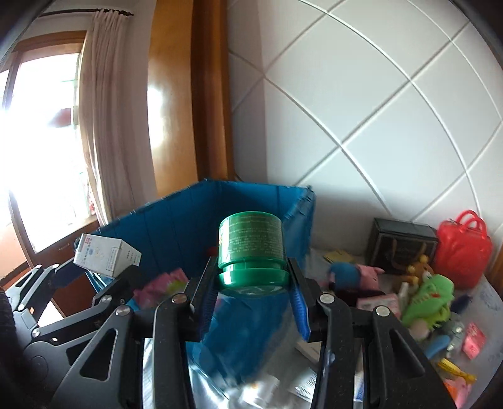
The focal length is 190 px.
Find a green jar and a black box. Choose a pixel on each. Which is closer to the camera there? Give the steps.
Green jar: at (251, 248), depth: about 10.0 cm
Black box: at (402, 245), depth: about 51.9 cm
Comparison: 10.0 < 51.9
Closer: green jar
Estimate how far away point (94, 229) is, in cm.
109.4
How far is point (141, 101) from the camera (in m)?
0.985
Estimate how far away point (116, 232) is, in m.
0.398
